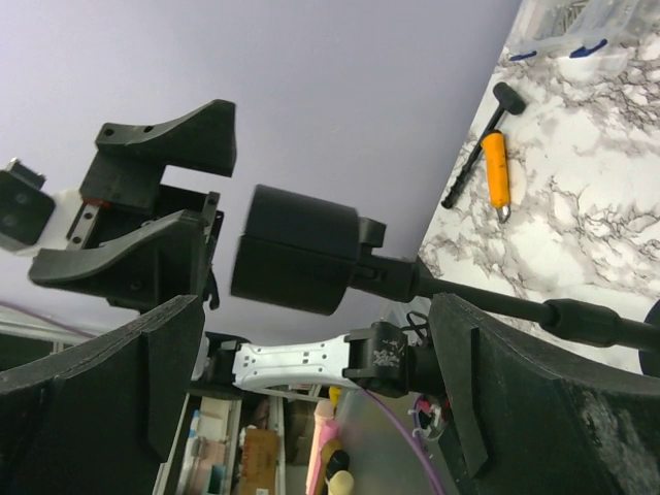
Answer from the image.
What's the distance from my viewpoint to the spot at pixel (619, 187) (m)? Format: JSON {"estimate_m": 0.376}
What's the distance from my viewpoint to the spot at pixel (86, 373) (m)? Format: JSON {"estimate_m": 0.079}
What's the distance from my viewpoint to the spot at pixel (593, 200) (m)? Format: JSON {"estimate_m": 0.401}
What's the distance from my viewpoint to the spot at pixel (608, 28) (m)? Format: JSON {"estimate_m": 0.408}
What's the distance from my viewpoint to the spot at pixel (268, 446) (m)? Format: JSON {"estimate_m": 2.362}
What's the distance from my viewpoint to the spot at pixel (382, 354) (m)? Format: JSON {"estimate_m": 0.514}
